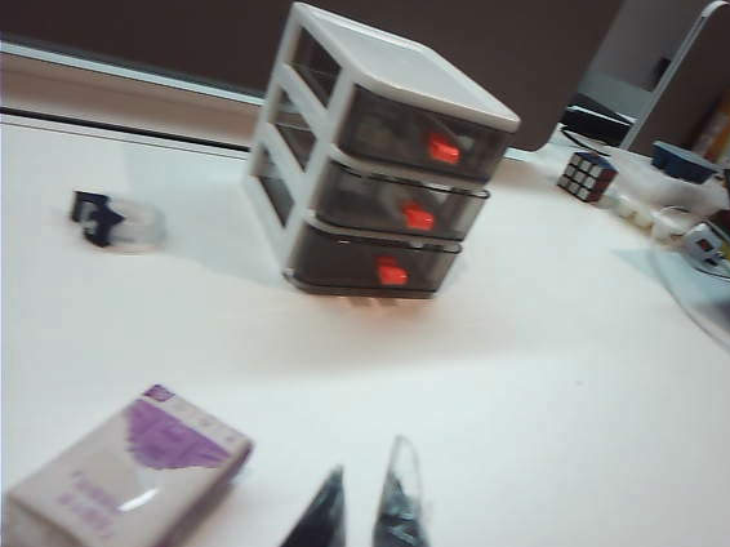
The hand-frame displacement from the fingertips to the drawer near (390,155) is 0.016 m left, 0.051 m down and 0.313 m forward.
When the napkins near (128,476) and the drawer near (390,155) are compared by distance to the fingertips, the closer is the napkins.
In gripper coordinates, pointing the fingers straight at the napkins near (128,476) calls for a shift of 0.102 m left and 0.099 m down.
